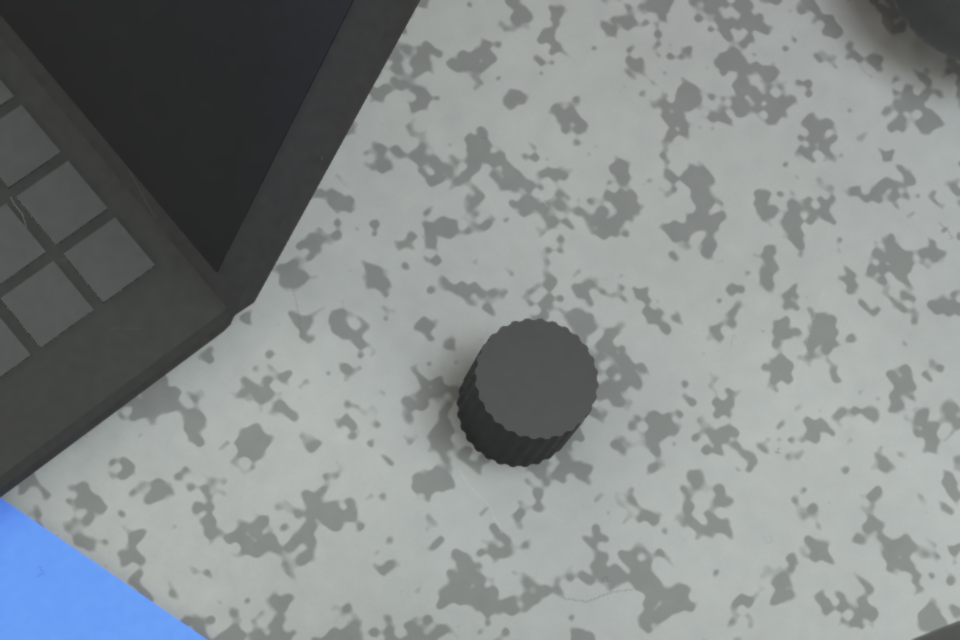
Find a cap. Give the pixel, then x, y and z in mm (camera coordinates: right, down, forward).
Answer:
[527,392], at (12, 18, 520)

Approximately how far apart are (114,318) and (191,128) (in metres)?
0.058

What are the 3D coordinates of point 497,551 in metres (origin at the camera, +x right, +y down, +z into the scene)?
(0.004, 0.058, 0.536)

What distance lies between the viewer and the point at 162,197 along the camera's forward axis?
52.2 cm

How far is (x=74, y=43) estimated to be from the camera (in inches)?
20.21

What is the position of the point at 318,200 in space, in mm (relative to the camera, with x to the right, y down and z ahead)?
(-42, -31, 557)

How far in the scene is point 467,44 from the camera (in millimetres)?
578

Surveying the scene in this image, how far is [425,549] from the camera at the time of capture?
533 millimetres

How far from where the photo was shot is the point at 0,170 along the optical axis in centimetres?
52.9

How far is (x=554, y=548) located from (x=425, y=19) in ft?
0.490

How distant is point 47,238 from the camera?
0.527 m

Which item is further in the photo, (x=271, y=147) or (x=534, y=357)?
(x=534, y=357)

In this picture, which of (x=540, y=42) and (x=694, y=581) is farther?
(x=540, y=42)

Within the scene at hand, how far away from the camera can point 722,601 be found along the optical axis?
1.776 ft

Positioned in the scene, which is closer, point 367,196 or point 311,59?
point 311,59

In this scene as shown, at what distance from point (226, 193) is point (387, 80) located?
88 millimetres

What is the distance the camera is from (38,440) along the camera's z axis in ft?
1.676

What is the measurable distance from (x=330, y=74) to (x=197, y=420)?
12.6 centimetres
